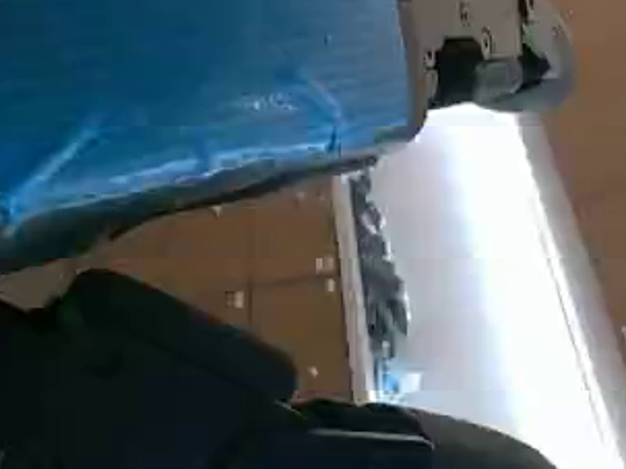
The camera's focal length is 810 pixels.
<question>Distance of pixel [583, 352] from the lens? Use m.</question>
<answer>Maybe 2.29 m.</answer>
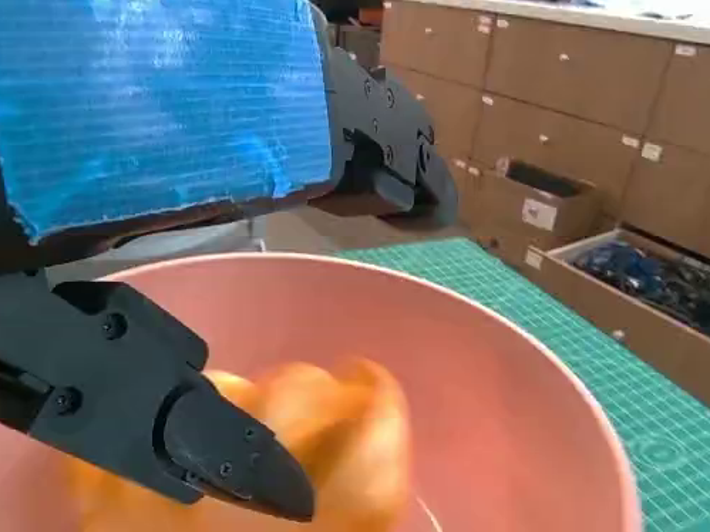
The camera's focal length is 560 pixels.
<question>Distance of pixel [642, 488] from the lens? Use m.</question>
<answer>Maybe 0.28 m.</answer>
